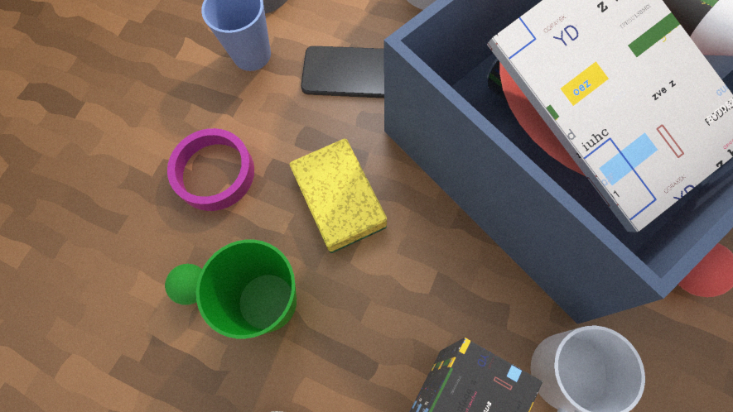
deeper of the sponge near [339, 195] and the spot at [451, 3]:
sponge near [339, 195]
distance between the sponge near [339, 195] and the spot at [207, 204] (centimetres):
15
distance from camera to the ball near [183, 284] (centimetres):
50
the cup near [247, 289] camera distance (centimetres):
54
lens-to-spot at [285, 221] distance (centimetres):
57
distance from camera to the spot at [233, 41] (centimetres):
57
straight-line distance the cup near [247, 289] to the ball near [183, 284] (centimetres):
7
